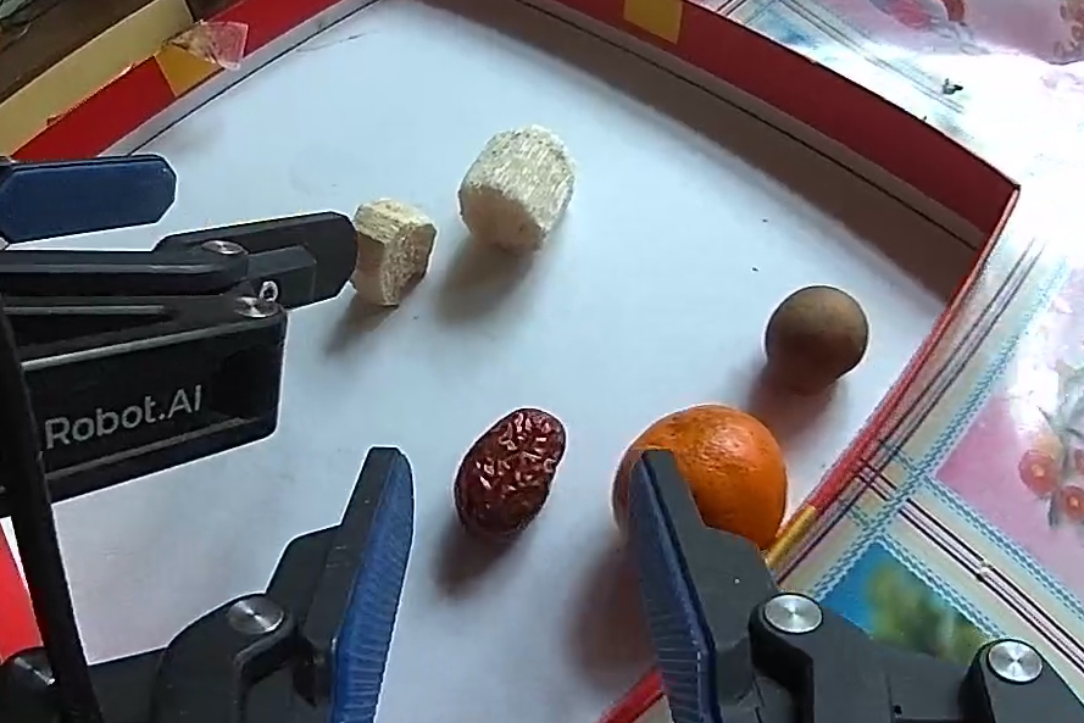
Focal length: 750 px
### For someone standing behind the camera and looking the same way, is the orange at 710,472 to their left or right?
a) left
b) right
b)

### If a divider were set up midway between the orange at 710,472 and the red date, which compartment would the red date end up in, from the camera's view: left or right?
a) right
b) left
b)

